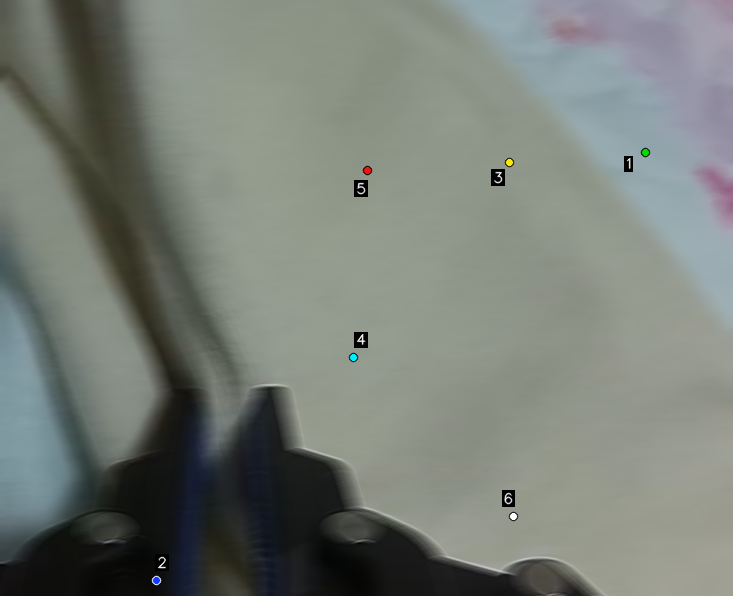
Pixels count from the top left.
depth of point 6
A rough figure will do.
16 centimetres
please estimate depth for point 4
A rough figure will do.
16 centimetres
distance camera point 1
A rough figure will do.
30 centimetres
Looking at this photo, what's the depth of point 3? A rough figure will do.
22 centimetres
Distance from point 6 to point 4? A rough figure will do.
6 centimetres
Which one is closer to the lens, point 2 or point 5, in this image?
Point 2
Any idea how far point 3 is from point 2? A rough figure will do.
19 centimetres
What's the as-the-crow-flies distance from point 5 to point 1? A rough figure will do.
19 centimetres
